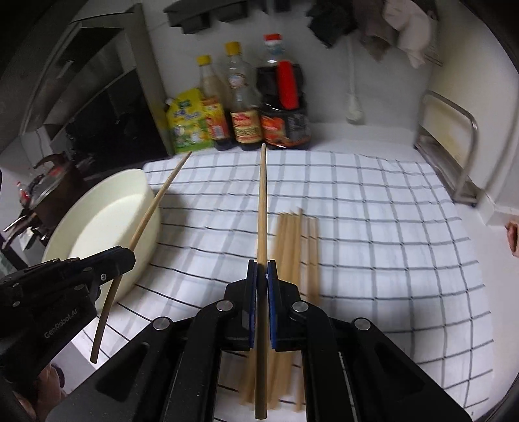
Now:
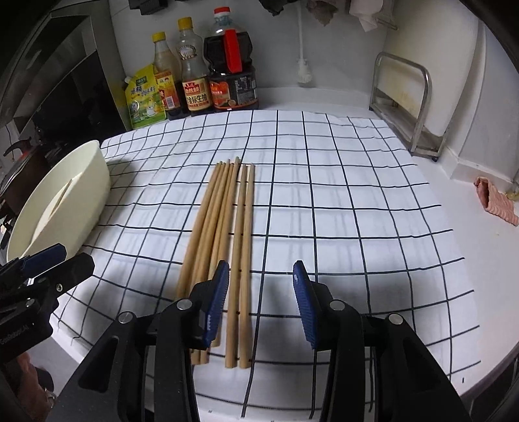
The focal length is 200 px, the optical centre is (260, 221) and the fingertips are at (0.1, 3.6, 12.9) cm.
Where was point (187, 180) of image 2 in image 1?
[249, 229]
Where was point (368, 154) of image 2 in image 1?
[419, 207]
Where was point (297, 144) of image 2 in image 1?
[355, 194]
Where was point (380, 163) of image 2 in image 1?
[429, 218]
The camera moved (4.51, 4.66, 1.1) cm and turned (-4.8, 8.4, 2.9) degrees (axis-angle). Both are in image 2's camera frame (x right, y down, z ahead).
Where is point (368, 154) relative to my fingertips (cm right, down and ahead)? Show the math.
Same point in image 1: (419, 207)
Lens distortion: too large to triangulate
Depth ≈ 26.1 cm
Right of the camera ≈ 16.4 cm
Down from the camera ≈ -10.3 cm
From the fingertips = (right, down, depth) - fingertips = (16.4, -10.3, 26.1) - (0.1, 3.6, 12.9) = (16.3, -13.9, 13.2) cm
If I closed now, would that point be between the fingertips? no
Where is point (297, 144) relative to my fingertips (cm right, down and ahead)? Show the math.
Same point in image 1: (355, 194)
Lens distortion: too large to triangulate
Depth ≈ 29.3 cm
Right of the camera ≈ 5.8 cm
Down from the camera ≈ -12.1 cm
From the fingertips = (right, down, depth) - fingertips = (5.8, -12.1, 29.3) - (0.1, 3.6, 12.9) = (5.7, -15.7, 16.4) cm
If I closed now, would that point be between the fingertips? no
